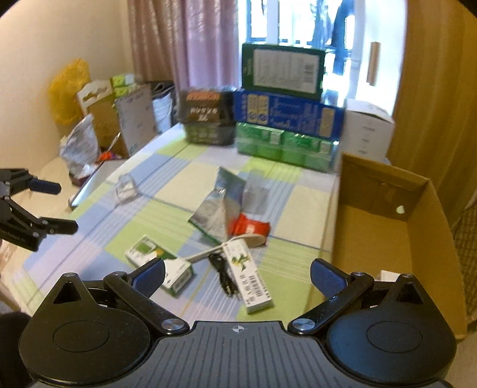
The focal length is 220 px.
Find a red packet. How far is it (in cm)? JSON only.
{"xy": [250, 228], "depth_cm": 40.0}
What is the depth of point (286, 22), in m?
1.335
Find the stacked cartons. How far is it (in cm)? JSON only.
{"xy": [286, 119], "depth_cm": 50.0}
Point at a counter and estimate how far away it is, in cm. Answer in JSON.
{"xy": [167, 191], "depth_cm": 50.5}
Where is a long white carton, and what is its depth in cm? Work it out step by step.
Position in the image: (248, 277)
Opposite edges: (234, 279), (257, 270)
Size in pixels = sqrt((257 - 234)^2 + (279 - 270)^2) = 25 px
Real size ≈ 3.7 cm
Distance = focal length * real size / size in pixels = 220 * 3.7 / 25 = 32.6 cm
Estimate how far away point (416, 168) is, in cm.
58.2
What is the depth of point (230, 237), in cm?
40.1
